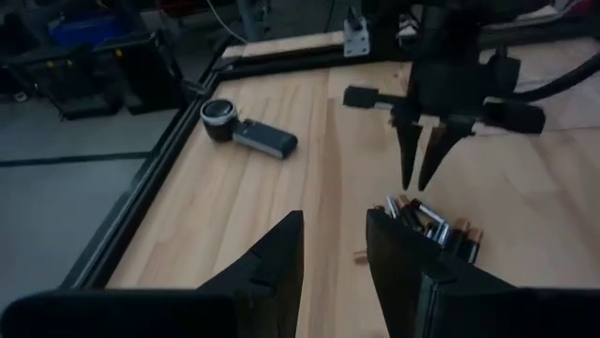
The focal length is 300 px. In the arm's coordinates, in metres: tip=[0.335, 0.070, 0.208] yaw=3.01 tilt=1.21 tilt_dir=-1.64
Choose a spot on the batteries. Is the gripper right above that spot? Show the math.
Batteries: at (436, 226)
Going straight down, the gripper lands: below the image
Error right in the image ≈ 0.101 m
Error up in the image ≈ 0.136 m
Image right, in the arm's axes = (cos(yaw), sin(yaw)) = (cos(3.01), sin(3.01)) = (-0.991, 0.131)
Image up, in the arm's axes = (-sin(yaw), cos(yaw)) = (-0.131, -0.991)
Move = error right × image right + error up × image up = 0.101 × (-0.991, 0.131) + 0.136 × (-0.131, -0.991) = (-0.118, -0.122) m
New position = tip + move = (0.335, 0.070) + (-0.118, -0.122) = (0.217, -0.052) m
Length of the move = √((-0.118)² + (-0.122)²) = 0.170 m
Lined up (within 0.02 m)? 0.170 ≥ 0.02, so no
